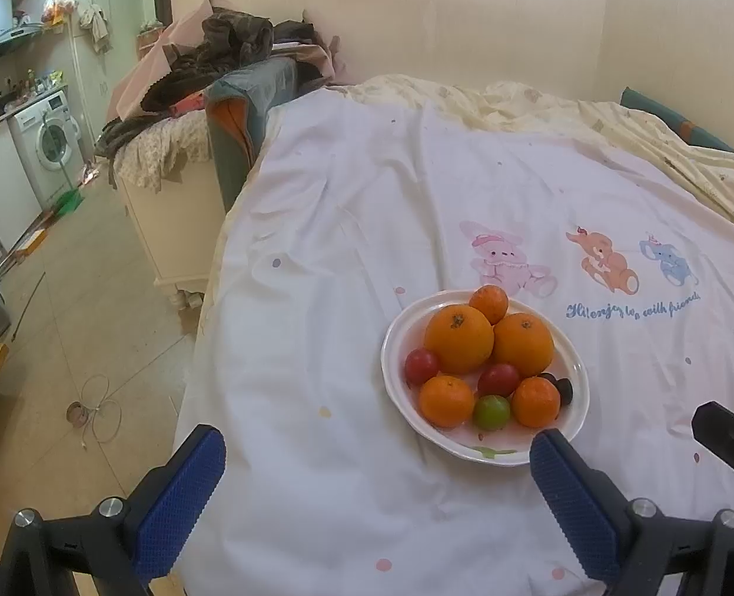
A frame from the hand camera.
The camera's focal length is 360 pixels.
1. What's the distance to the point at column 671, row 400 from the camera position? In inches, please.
The depth is 11.1 inches.
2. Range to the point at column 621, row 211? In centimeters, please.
Somewhere near 56.3 centimeters.
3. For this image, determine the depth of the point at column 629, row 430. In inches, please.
Estimated at 10.3 inches.
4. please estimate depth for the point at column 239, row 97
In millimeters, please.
Around 432 millimeters.
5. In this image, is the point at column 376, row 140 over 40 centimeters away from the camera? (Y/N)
Y
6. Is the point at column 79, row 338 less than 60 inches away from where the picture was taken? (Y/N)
Y
